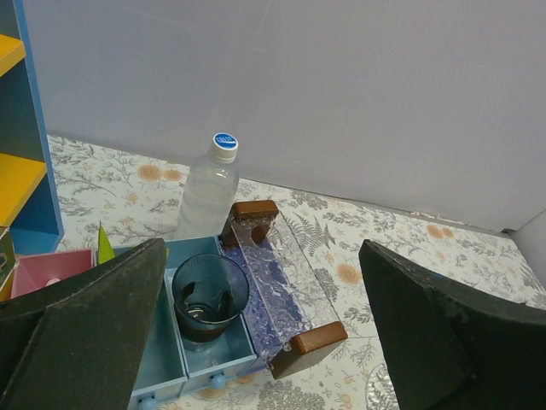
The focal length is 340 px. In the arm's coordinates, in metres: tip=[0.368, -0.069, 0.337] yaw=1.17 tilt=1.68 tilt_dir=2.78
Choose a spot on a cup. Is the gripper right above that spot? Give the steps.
Cup: at (209, 282)
Spot straight below the gripper: below the picture
Error right in the picture ≈ 0.012 m
Error up in the picture ≈ 0.135 m
Picture right, in the arm's axes = (cos(yaw), sin(yaw)) = (cos(1.17), sin(1.17)) = (0.390, 0.921)
Picture up, in the arm's axes = (-sin(yaw), cos(yaw)) = (-0.921, 0.390)
Move = error right × picture right + error up × picture up = 0.012 × (0.390, 0.921) + 0.135 × (-0.921, 0.390) = (-0.120, 0.064) m
New position = tip + move = (0.368, -0.069) + (-0.120, 0.064) = (0.248, -0.005) m
Length of the move = √((-0.120)² + 0.064²) = 0.136 m
Lined up (within 0.02 m)? 0.136 ≥ 0.02, so no
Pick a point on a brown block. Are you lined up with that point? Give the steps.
Brown block: at (313, 345)
Spot straight below the gripper: below the picture
Error right in the picture ≈ 0.107 m
Error up in the picture ≈ 0.041 m
Picture right, in the arm's axes = (cos(yaw), sin(yaw)) = (cos(1.17), sin(1.17)) = (0.390, 0.921)
Picture up, in the arm's axes = (-sin(yaw), cos(yaw)) = (-0.921, 0.390)
Move = error right × picture right + error up × picture up = 0.107 × (0.390, 0.921) + 0.041 × (-0.921, 0.390) = (0.004, 0.115) m
New position = tip + move = (0.368, -0.069) + (0.004, 0.115) = (0.372, 0.046) m
Length of the move = √(0.004² + 0.115²) = 0.115 m
Lined up (within 0.02 m)? 0.115 ≥ 0.02, so no
